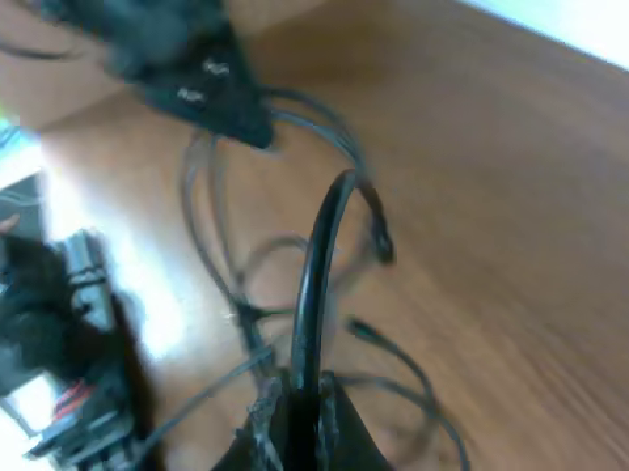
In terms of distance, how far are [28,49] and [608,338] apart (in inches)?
35.27

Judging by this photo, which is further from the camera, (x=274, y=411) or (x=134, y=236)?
(x=134, y=236)

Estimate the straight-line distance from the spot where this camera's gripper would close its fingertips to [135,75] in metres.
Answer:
0.186

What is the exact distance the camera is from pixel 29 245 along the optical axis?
1.143ft

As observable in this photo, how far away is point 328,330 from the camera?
1.399ft

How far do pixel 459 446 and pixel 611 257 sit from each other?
24.7 centimetres

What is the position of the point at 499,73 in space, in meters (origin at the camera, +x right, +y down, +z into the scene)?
(0.281, -0.245, 0.643)

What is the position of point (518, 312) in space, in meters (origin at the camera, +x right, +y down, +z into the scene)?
(0.193, 0.073, 0.404)

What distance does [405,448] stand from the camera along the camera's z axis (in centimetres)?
34.8

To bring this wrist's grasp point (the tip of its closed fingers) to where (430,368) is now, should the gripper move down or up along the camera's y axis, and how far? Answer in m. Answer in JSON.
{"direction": "down", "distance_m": 0.086}

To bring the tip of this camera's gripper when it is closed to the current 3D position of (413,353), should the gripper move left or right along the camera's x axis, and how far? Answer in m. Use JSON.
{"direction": "right", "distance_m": 0.093}

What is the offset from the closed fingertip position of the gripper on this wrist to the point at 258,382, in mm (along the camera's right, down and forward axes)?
(-52, 106, 309)

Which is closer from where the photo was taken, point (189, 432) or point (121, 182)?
point (189, 432)

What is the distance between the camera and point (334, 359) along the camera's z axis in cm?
40.7

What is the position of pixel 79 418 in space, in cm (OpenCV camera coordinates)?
(-21.1, 16.4, 37.6)

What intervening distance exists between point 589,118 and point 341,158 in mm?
325

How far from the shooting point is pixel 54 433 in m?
0.363

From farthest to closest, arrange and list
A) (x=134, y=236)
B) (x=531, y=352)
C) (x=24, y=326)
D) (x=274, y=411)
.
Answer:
(x=134, y=236), (x=531, y=352), (x=24, y=326), (x=274, y=411)

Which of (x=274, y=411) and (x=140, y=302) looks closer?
(x=274, y=411)

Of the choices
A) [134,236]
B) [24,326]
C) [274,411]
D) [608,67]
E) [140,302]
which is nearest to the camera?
[274,411]

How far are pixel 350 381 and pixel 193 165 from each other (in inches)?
15.65

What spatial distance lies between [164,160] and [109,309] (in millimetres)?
265

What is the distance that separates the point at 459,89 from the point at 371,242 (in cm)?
31.1

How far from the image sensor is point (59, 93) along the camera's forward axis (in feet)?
2.478

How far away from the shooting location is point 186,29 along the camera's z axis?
0.683ft

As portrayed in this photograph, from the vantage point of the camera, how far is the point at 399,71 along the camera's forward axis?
69.2cm

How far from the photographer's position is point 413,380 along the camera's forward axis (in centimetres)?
38.2
